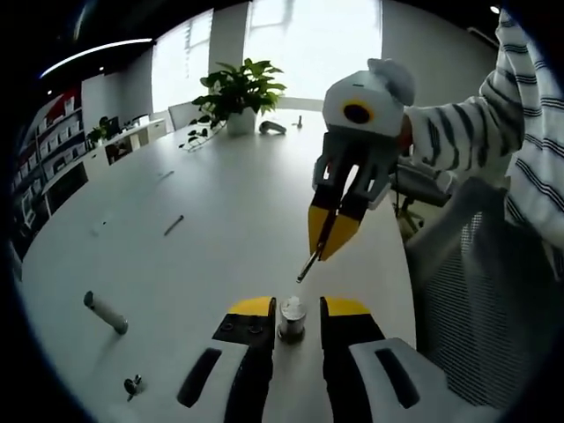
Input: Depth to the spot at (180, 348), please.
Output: ~124 millimeters
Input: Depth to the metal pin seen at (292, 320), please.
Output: ~113 millimeters
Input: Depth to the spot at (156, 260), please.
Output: ~207 millimeters
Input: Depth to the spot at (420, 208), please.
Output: ~1560 millimeters
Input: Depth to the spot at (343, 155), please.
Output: ~176 millimeters
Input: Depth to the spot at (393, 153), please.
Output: ~157 millimeters
